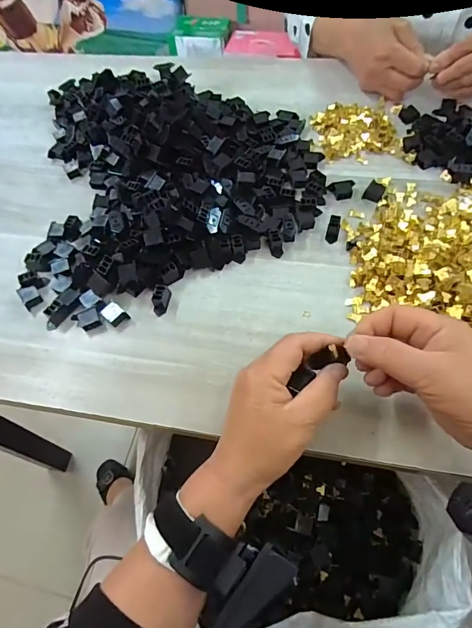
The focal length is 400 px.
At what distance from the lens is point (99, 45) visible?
1.656 meters

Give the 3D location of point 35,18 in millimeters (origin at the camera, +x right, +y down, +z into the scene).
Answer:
(-783, -1155, 1570)

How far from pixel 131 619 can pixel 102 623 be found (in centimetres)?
1.8

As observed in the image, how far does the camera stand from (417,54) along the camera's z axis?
19.65 inches

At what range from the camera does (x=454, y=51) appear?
488 millimetres

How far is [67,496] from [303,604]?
0.844 m

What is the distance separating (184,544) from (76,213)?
368mm

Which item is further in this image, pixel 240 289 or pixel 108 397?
pixel 240 289

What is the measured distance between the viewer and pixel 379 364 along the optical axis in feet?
0.893

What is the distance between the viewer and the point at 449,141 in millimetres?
467

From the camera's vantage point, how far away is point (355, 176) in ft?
1.564

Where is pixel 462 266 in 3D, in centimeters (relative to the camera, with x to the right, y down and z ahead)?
(20.5, -4.3, 36.3)

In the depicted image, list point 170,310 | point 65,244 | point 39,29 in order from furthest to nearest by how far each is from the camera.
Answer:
point 39,29 > point 65,244 > point 170,310

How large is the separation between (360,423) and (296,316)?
0.113 meters

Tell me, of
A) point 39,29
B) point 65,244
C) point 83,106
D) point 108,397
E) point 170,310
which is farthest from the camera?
point 39,29

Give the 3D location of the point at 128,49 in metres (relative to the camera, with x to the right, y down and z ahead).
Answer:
(-0.437, -1.081, 1.641)

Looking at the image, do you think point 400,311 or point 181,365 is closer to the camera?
point 400,311

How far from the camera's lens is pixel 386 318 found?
0.964 feet

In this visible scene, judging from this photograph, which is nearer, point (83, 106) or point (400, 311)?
point (400, 311)

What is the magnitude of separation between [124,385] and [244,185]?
0.240 m

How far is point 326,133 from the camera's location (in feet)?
1.699

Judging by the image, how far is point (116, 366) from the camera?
376 millimetres

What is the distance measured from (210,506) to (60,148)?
0.482 meters
